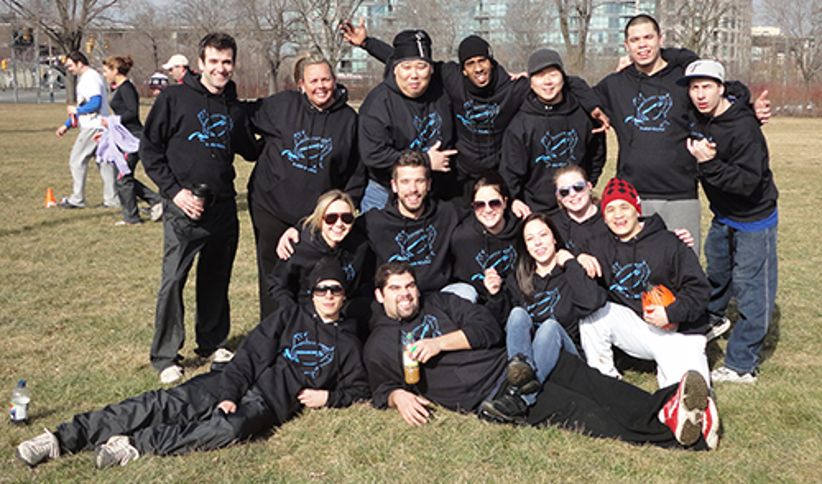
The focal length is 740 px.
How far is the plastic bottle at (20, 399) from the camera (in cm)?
482.4
